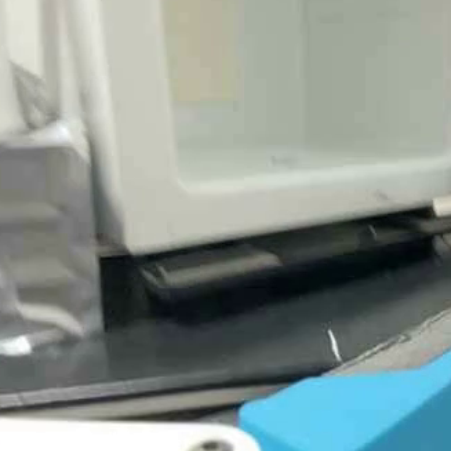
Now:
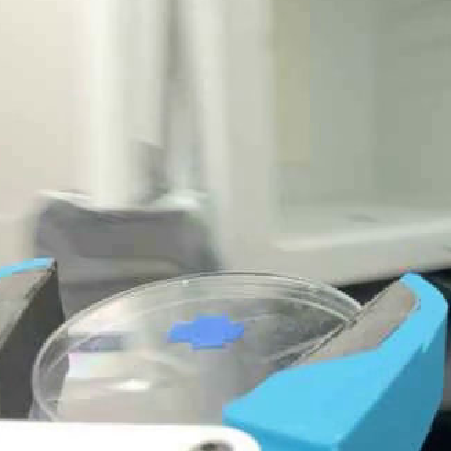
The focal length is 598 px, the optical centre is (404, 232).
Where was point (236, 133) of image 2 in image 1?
[123, 58]
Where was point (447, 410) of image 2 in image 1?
hidden
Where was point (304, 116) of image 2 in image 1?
[226, 51]
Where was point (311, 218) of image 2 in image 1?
[228, 162]
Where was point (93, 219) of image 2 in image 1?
out of view
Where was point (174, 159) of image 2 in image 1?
[59, 90]
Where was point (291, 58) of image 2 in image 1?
out of view
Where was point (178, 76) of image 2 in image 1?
out of view
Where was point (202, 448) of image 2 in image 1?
on the gripper
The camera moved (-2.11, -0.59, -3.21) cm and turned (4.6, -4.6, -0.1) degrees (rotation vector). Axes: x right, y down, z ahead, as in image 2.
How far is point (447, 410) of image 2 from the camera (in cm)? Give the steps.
In image 1: hidden, so can't triangulate
Depth ~ 33.8 cm
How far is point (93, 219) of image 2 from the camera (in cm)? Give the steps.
In image 1: out of view, so can't triangulate
Depth ~ 35.4 cm
